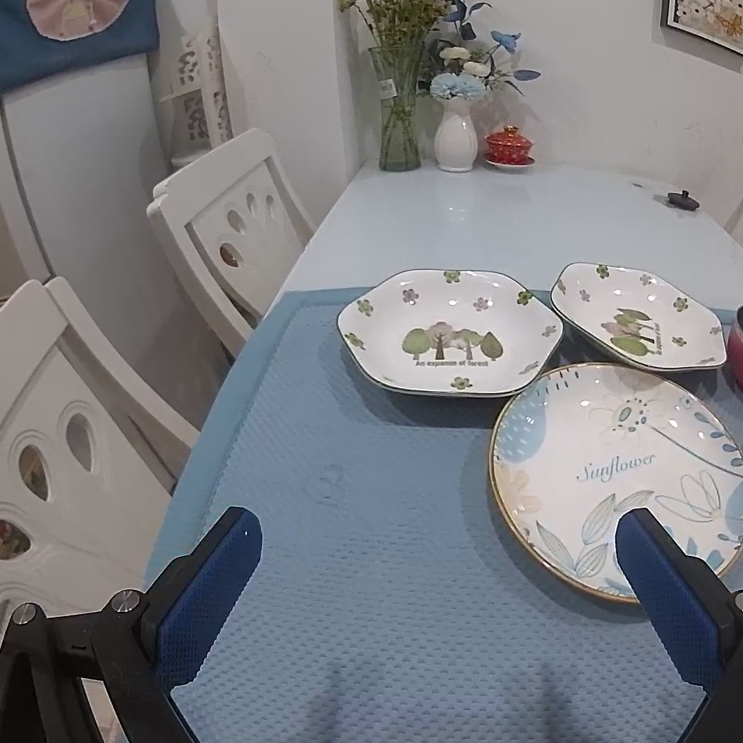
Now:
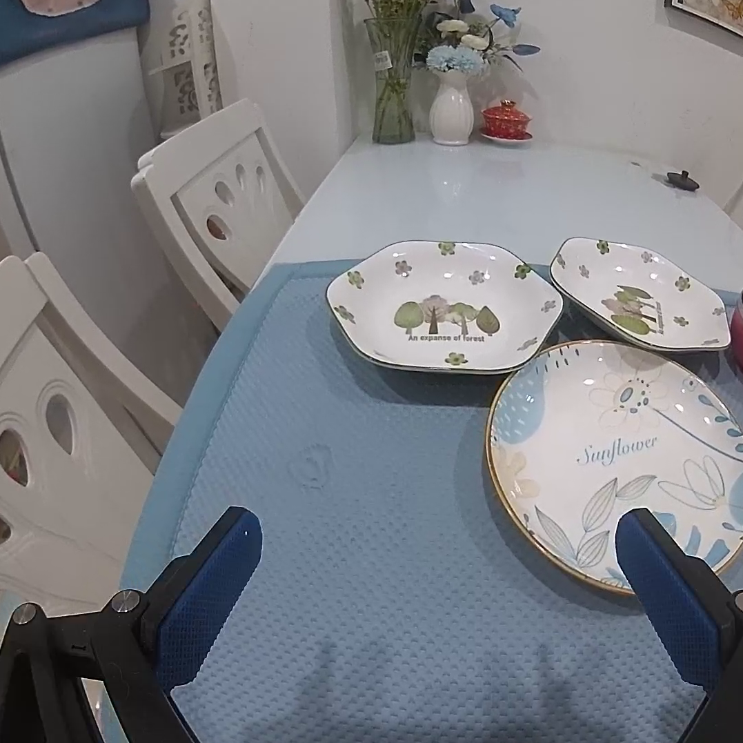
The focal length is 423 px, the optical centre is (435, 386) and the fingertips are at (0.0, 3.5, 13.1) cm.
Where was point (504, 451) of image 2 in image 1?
[507, 469]
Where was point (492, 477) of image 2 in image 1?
[495, 493]
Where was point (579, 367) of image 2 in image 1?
[578, 389]
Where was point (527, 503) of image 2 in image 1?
[528, 518]
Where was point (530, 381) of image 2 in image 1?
[531, 403]
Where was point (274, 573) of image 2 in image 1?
[290, 584]
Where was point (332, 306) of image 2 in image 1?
[342, 333]
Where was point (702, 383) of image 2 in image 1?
[698, 401]
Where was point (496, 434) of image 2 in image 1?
[499, 453]
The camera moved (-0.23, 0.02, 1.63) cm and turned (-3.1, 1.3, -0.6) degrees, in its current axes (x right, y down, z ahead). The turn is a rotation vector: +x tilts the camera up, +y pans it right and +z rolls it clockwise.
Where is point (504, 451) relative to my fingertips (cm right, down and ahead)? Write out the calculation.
In image 1: (507, 469)
Lens distortion: small
Without the rotation = (507, 469) rotated by (3.1, -1.3, 0.6) degrees = (496, 446)
Disparity in x = 496 − 504 = -8 px, too small to triangulate
Depth ≈ 24.8 cm
Right of the camera = (x − centre x) × depth / focal length = (504 − 435) × 24.8 / 423 = 4.0 cm
Down from the camera = (y − centre y) × depth / focal length = (451 − 386) × 24.8 / 423 = 3.8 cm
From the fingertips = (right, down, depth) − fingertips = (4.0, 3.8, 24.8) − (0.0, 3.5, 13.1) = (4.0, 0.3, 11.7) cm
Between the fingers? no
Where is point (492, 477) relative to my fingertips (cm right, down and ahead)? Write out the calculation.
In image 1: (495, 493)
Lens distortion: small
Without the rotation = (495, 493) rotated by (3.1, -1.3, 0.6) degrees = (484, 469)
Disparity in x = 484 − 492 = -8 px, too small to triangulate
Depth ≈ 22.3 cm
Right of the camera = (x − centre x) × depth / focal length = (492 − 435) × 22.3 / 423 = 3.0 cm
Down from the camera = (y − centre y) × depth / focal length = (477 − 386) × 22.3 / 423 = 4.8 cm
From the fingertips = (right, down, depth) − fingertips = (3.0, 4.8, 22.3) − (0.0, 3.5, 13.1) = (3.0, 1.3, 9.2) cm
Between the fingers? no
